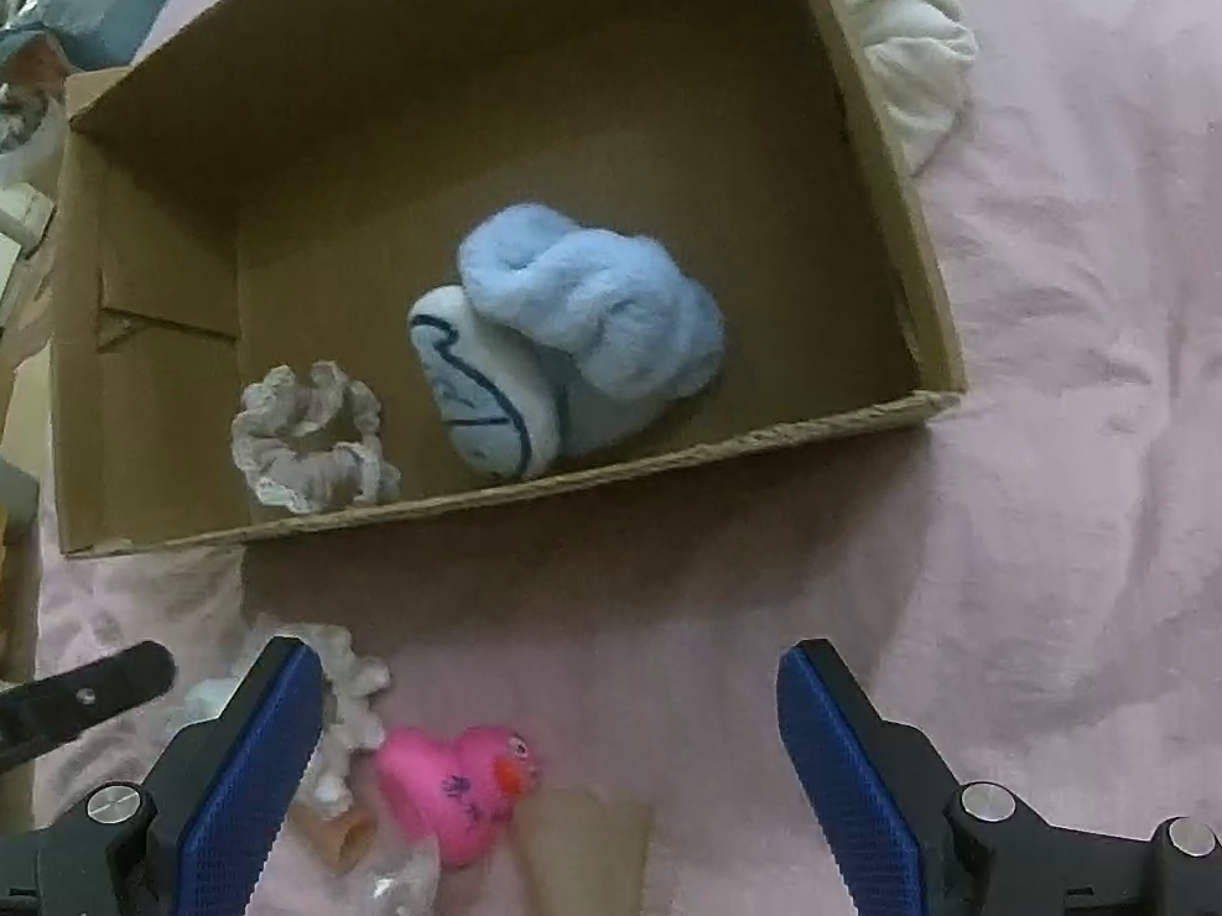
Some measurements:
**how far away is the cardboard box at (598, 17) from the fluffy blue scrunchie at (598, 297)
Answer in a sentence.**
From the fluffy blue scrunchie at (598, 297) to the cardboard box at (598, 17) it is 0.144 meters.

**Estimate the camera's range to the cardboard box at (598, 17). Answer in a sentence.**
From where the picture was taken, the cardboard box at (598, 17) is about 0.256 meters away.

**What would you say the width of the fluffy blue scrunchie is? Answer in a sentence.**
The physical width of the fluffy blue scrunchie comes out to 0.036 meters.

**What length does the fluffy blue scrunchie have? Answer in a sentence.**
The longest visible dimension of the fluffy blue scrunchie is 0.083 meters.

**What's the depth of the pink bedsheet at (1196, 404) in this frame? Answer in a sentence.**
The pink bedsheet lies at roughly 0.165 meters from the camera.

